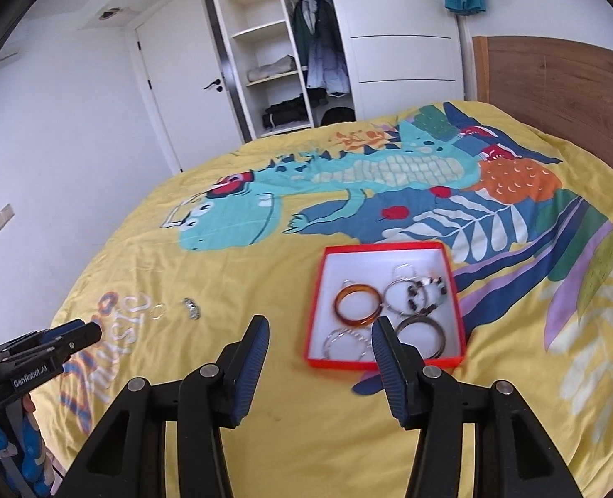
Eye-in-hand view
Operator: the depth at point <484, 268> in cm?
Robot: Roughly 34.6 cm from the viewpoint.
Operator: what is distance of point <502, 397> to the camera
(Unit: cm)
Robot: Roughly 5.5 cm from the viewpoint.
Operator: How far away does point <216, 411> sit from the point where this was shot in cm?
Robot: I'd estimate 6.0 cm.
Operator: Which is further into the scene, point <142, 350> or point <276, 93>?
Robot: Point <276, 93> is further away.
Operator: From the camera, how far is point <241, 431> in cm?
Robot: Looks like 26.4 cm.
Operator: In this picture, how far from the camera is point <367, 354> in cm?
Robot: I'd say 31.6 cm.
